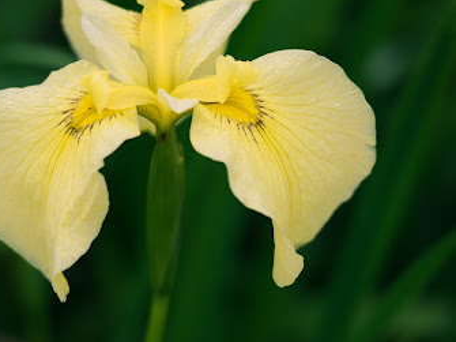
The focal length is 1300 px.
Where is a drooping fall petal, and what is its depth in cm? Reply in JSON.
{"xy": [289, 143], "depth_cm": 30.7}
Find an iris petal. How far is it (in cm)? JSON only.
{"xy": [42, 166], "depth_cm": 30.6}
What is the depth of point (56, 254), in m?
0.295
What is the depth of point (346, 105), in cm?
30.1
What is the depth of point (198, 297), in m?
0.469
